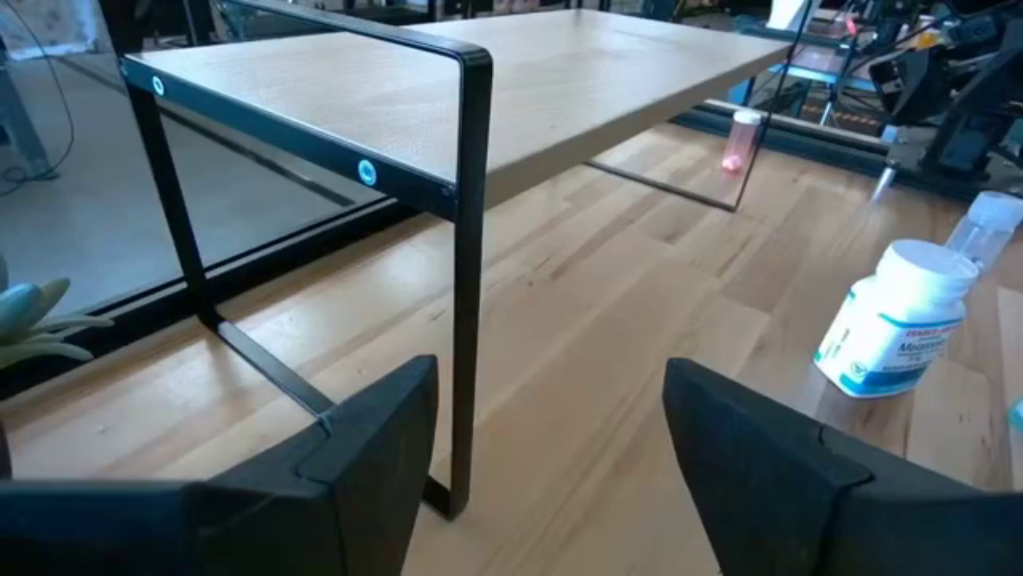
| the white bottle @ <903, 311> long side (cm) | 9.1 |
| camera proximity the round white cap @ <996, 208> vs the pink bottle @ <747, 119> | round white cap |
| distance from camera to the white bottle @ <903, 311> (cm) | 25.7 |
